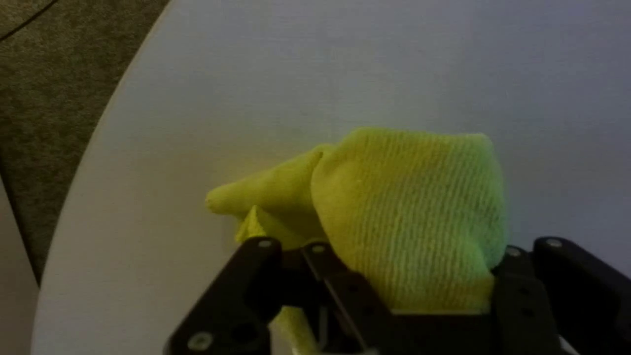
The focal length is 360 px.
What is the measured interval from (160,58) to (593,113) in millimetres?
212

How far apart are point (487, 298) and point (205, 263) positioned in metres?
0.178

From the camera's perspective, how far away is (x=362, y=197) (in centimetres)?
12.3

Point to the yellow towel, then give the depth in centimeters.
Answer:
(419, 207), 11.7 centimeters

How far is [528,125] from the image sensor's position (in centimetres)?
15.9

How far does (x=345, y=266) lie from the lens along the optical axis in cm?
12.0

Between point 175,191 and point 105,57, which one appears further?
point 105,57

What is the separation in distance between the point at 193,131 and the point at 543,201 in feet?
0.605

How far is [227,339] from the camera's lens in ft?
0.292

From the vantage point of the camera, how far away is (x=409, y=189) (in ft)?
0.392

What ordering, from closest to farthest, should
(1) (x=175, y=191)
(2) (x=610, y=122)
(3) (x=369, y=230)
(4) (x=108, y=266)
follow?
(3) (x=369, y=230), (2) (x=610, y=122), (1) (x=175, y=191), (4) (x=108, y=266)

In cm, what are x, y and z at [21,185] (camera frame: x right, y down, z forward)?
(-112.1, 2.4, 137.4)

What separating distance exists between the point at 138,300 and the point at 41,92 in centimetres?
130.5

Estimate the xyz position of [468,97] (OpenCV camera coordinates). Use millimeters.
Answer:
(68, -37, 162)

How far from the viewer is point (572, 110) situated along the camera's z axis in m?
0.152

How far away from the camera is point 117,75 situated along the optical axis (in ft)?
3.652

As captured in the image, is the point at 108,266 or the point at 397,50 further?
the point at 108,266

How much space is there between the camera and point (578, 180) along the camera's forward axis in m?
0.159
